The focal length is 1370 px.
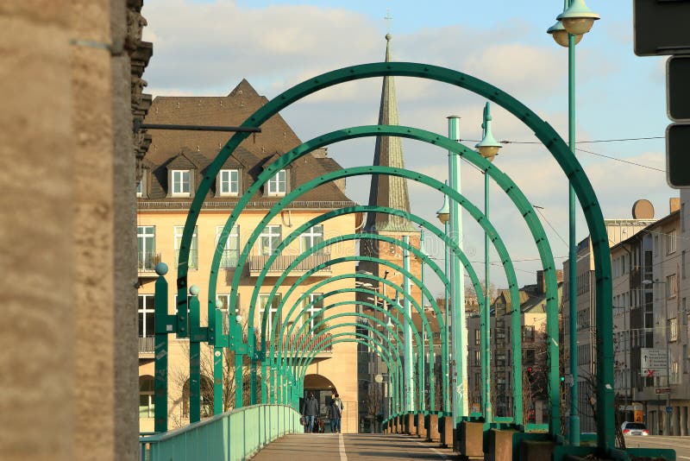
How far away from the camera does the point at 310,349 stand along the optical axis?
75.0 m

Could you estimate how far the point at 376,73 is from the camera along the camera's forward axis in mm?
16891

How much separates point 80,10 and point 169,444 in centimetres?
1056

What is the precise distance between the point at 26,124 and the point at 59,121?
0.06m

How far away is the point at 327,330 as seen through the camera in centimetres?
6675

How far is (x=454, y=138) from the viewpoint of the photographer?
34750 mm

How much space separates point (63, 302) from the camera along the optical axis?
2041mm

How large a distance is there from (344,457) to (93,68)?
89.0 ft

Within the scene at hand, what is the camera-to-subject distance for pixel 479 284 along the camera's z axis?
1275 inches

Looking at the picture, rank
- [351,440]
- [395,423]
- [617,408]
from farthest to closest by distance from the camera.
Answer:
[395,423] → [351,440] → [617,408]

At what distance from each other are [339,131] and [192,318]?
4.10m

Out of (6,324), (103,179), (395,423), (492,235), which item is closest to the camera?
(6,324)

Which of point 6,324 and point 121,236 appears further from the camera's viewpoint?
point 121,236

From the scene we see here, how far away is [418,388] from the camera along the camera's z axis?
195 ft

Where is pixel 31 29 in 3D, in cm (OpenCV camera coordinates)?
(-47, -30, 204)

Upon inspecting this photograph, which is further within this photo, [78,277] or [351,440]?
[351,440]

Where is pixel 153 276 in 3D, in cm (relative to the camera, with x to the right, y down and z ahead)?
(-1099, 264, 7825)

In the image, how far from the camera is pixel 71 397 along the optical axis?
2080 mm

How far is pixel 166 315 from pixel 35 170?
51.6 feet

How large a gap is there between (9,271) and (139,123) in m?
12.2

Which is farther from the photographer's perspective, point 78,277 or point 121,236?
point 121,236

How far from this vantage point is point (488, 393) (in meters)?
28.2

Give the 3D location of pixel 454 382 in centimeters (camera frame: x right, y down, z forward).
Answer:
(281, 390, 3519)
